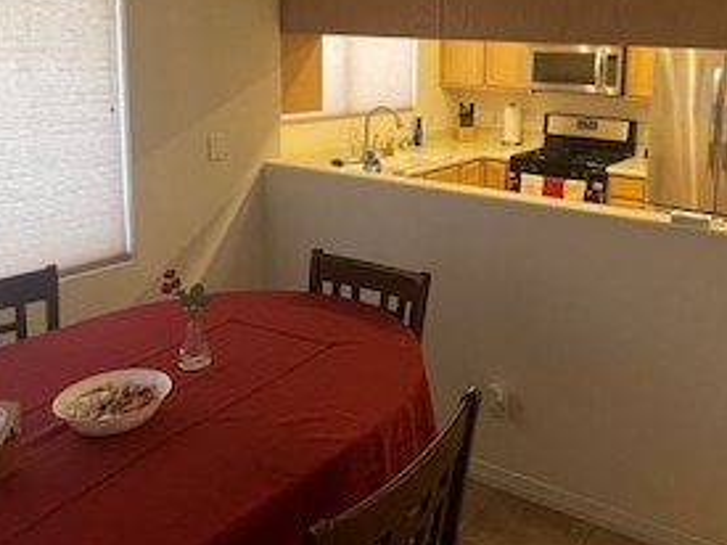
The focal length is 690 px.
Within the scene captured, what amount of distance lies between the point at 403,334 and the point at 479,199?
72cm

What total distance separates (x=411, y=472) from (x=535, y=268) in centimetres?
139

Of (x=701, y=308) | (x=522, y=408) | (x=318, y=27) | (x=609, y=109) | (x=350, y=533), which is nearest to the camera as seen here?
(x=350, y=533)

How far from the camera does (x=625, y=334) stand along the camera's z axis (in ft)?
7.68

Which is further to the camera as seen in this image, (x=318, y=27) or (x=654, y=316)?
(x=318, y=27)

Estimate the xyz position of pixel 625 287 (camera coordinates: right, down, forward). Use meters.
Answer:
(0.91, 0.05, 2.29)

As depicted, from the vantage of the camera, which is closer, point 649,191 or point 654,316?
point 654,316

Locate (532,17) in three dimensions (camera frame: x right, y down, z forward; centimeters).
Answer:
(65, -98, 248)

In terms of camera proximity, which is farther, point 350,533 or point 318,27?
point 318,27

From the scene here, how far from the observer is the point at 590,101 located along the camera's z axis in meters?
4.34

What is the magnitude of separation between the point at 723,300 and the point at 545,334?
2.21 feet

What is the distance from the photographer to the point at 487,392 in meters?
2.79

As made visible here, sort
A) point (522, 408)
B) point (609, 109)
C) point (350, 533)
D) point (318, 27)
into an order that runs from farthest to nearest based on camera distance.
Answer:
1. point (609, 109)
2. point (318, 27)
3. point (522, 408)
4. point (350, 533)

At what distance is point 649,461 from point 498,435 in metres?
0.61

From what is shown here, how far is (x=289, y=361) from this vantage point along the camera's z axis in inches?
79.9

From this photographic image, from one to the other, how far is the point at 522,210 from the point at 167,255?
1.51 m

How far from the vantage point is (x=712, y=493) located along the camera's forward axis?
228cm

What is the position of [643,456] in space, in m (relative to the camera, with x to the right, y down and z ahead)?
(0.99, 0.63, 2.42)

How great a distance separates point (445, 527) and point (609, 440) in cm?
119

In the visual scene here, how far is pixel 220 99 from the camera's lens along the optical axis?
3.16 m

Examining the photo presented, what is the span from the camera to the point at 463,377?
2.86 meters

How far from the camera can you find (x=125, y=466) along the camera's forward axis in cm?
164

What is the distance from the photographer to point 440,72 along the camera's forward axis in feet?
15.3
